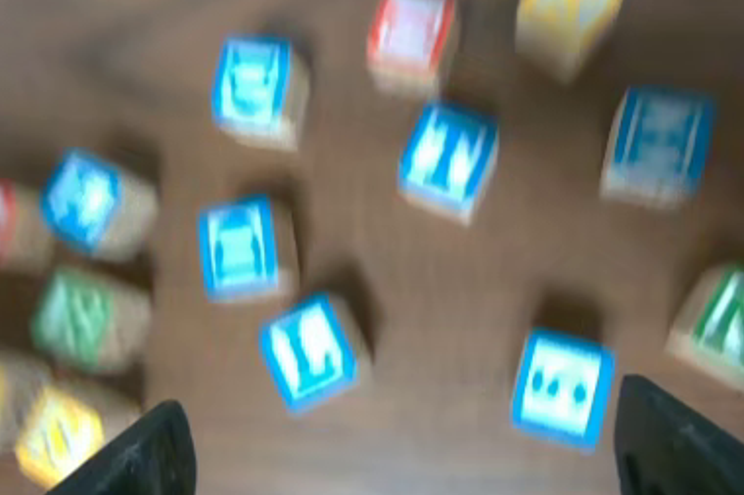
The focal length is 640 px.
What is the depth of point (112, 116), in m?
0.304
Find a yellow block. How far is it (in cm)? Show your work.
Pixel: (63, 433)
Opposite edges: (39, 483), (80, 401)
Apparent size = √((80 − 39)² + (483 − 401)²) = 92 px
Real size ≈ 3.6 cm
Depth = focal length × real size ÷ apparent size = 640 × 3.6 ÷ 92 = 25.0 cm
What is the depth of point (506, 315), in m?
0.257
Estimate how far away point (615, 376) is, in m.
0.246
